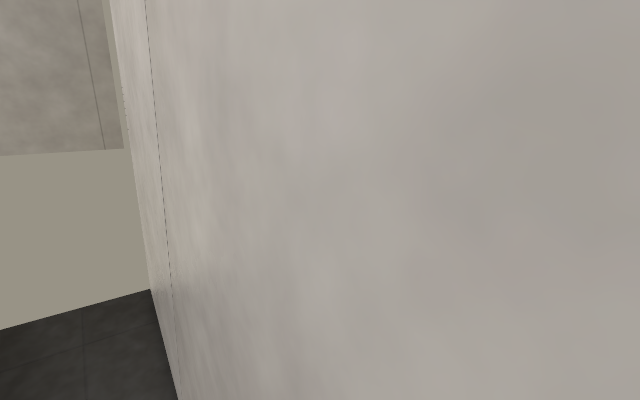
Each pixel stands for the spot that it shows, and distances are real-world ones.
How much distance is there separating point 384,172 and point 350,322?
0.188 feet

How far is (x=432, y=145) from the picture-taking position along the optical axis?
7.4 centimetres

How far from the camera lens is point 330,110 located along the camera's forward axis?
0.340ft

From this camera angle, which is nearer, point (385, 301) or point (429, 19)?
point (429, 19)

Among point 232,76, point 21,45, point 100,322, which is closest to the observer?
point 232,76

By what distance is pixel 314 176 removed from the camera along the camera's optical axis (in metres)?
0.118

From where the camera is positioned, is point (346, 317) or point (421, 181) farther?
point (346, 317)

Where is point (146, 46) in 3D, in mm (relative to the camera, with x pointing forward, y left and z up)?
(385, 209, 185)

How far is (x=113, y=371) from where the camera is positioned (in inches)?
35.57

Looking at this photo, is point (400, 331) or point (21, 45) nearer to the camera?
point (400, 331)

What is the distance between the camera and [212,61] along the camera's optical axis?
7.58 inches

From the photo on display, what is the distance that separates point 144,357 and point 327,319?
1065 mm

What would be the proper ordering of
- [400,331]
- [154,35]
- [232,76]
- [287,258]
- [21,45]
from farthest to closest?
[21,45], [154,35], [232,76], [287,258], [400,331]

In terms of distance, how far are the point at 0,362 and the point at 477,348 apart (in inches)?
50.39

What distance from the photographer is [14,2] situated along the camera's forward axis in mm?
1464

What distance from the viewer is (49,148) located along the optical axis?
5.968 ft

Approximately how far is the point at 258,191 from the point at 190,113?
0.442 ft

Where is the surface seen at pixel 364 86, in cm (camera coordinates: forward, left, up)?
(8.9, -1.2, 3.2)

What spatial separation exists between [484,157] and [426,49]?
28 millimetres

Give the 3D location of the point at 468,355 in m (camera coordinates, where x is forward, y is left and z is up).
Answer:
(0.074, -0.035, -0.036)

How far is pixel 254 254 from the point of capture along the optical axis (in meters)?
0.185

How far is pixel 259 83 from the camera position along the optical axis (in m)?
0.144

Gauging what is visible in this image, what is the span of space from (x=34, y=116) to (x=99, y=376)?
5.080 ft
